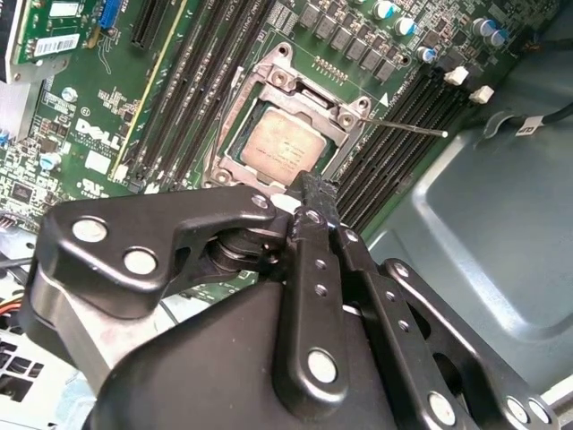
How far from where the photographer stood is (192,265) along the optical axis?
0.326 ft

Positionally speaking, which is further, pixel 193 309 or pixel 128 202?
pixel 193 309

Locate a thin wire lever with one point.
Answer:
(412, 128)

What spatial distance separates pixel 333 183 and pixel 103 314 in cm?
18.5

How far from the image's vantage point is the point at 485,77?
206 millimetres

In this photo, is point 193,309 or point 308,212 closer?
point 308,212

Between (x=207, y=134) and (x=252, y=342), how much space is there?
6.60 inches

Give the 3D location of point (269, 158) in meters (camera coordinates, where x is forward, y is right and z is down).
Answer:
(0.218, -0.010, -0.034)

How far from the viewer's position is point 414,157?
226mm

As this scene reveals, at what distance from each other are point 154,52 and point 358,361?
188mm

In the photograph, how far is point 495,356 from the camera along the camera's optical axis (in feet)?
0.32

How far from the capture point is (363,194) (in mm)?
241

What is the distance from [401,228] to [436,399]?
175 millimetres

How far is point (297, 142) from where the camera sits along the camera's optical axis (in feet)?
0.70

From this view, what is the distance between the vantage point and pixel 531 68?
194 mm

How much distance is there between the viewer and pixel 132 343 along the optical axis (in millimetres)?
65

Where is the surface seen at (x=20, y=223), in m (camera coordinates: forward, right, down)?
(0.240, -0.182, 0.007)

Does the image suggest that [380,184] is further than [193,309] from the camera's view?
No
